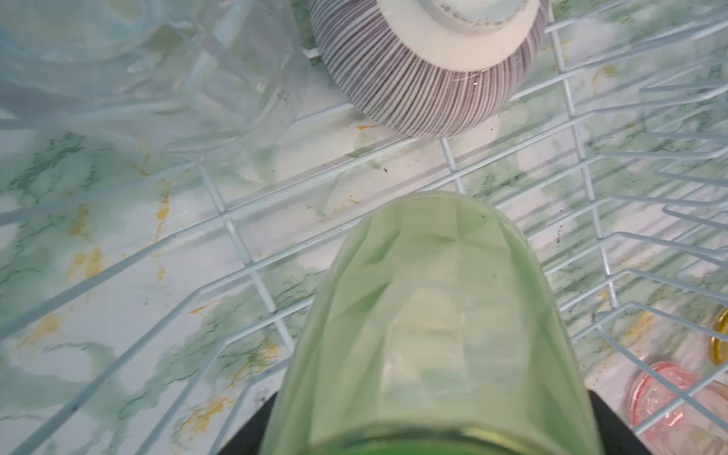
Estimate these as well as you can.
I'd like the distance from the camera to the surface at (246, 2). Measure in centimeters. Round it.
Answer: Looks like 9 cm.
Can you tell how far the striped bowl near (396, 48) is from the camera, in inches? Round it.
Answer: The camera is 5 in from the striped bowl near (396, 48).
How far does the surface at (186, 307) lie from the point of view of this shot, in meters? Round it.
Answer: The camera is 0.21 m from the surface at (186, 307).
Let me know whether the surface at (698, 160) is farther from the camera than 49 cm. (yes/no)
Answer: No.
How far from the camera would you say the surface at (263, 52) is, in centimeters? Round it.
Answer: Roughly 10 cm.
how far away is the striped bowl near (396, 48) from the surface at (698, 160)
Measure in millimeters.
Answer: It's about 270 mm.
